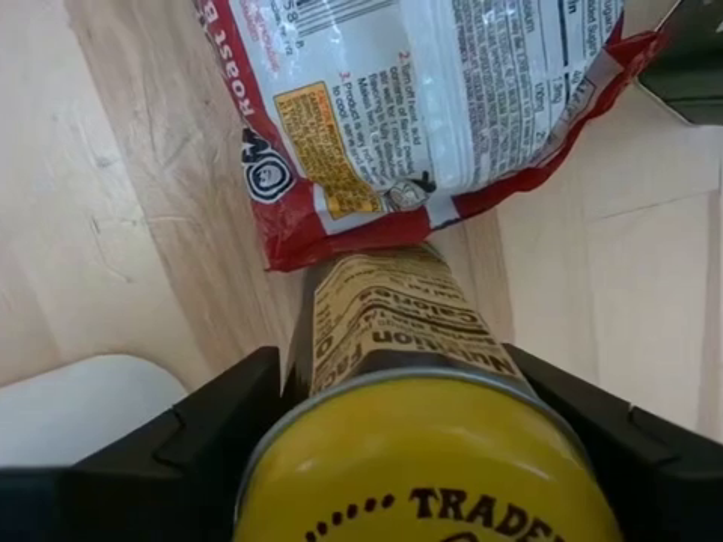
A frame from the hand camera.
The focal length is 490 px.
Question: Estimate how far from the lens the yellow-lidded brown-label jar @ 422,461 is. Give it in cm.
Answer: Approximately 5.4 cm

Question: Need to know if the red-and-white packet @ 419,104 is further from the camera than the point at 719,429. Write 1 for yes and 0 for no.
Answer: 0

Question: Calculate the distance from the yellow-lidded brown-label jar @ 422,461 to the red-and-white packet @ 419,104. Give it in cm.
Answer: Approximately 8.0 cm

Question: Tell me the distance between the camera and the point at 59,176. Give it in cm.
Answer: Approximately 14.1 cm

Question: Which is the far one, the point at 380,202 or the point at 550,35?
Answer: The point at 380,202

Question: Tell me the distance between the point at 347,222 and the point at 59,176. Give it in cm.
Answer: Approximately 8.7 cm

